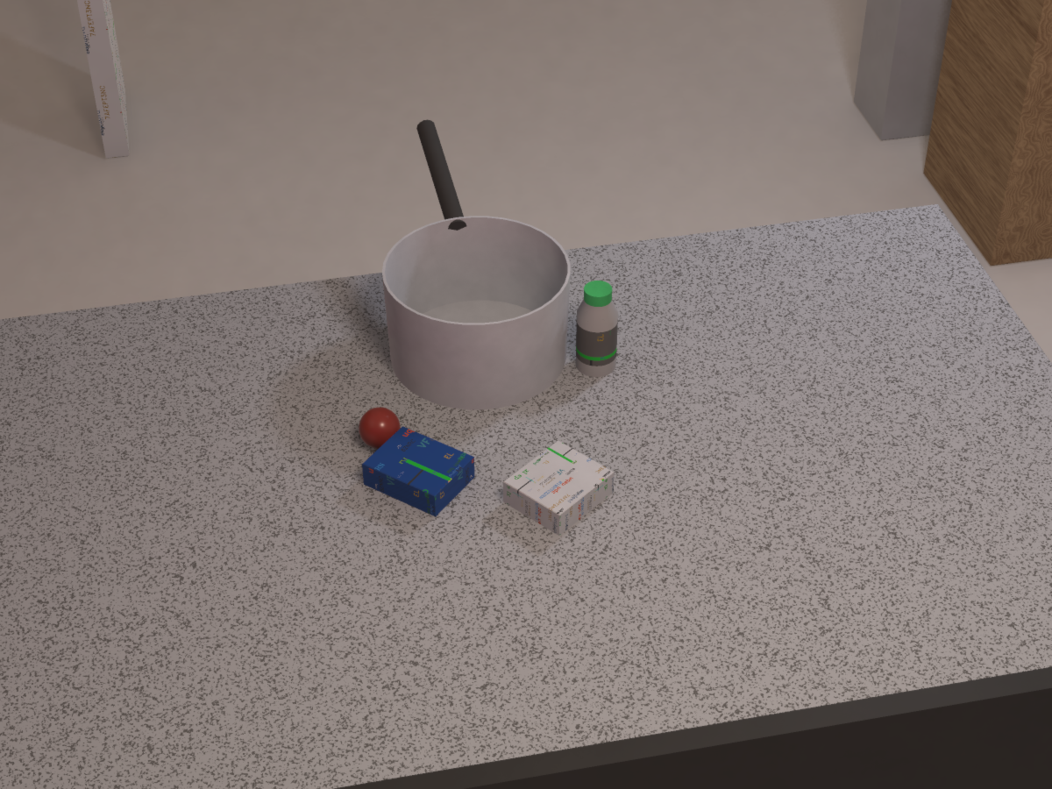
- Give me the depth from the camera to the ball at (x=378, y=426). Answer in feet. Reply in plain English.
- Roughly 5.8 ft from the viewpoint.
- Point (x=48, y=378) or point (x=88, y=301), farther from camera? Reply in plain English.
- Point (x=88, y=301) lies farther out.
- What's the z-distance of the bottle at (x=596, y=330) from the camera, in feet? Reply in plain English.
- Around 6.0 ft.
